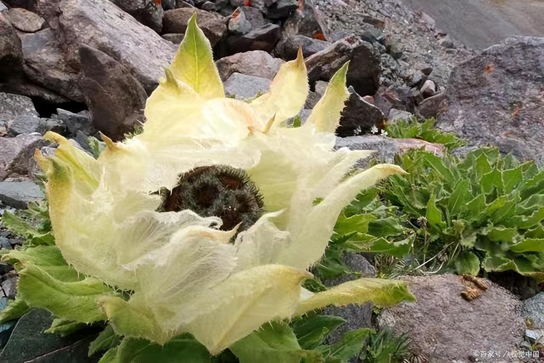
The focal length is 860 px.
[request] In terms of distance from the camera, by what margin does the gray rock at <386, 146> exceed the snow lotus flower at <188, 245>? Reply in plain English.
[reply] From the camera, the gray rock at <386, 146> is more distant than the snow lotus flower at <188, 245> by 102.0 cm.
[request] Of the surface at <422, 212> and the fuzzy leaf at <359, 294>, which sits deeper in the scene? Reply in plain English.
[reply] Between the surface at <422, 212> and the fuzzy leaf at <359, 294>, the greater distance from the camera belongs to the surface at <422, 212>.
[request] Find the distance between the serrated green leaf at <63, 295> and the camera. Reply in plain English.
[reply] The serrated green leaf at <63, 295> sits 46.9 cm from the camera.
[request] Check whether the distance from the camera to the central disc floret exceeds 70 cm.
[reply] no
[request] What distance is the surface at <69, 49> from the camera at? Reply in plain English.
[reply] Looking through the camera, the surface at <69, 49> is about 190.8 cm away.
